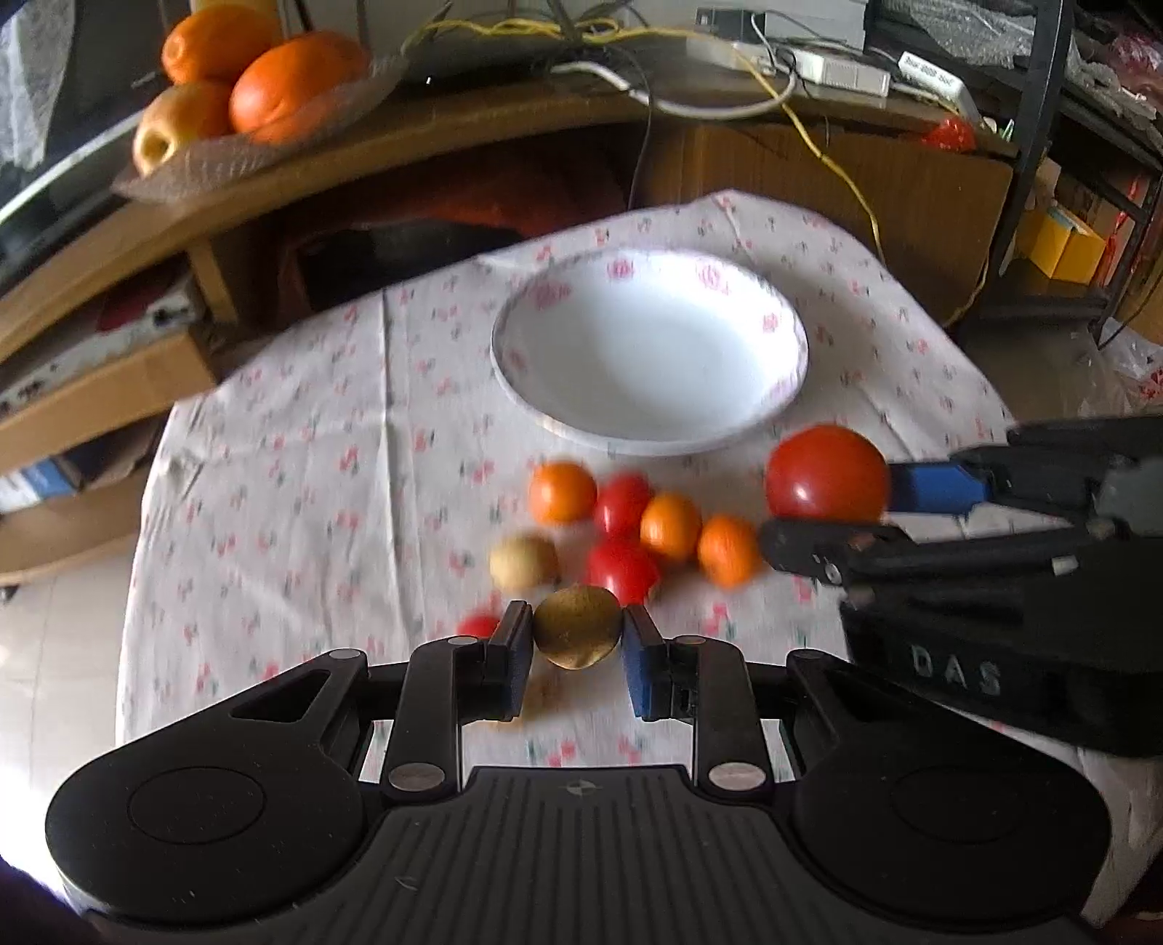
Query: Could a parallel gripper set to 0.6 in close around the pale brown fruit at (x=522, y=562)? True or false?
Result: false
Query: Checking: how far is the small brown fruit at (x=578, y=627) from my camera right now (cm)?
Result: around 14.4 cm
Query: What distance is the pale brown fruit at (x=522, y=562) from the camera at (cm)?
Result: around 23.2 cm
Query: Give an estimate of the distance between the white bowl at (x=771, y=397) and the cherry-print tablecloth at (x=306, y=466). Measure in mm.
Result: around 269 mm
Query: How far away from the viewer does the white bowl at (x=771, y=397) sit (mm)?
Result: around 277 mm
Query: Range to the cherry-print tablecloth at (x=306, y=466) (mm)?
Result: around 295 mm
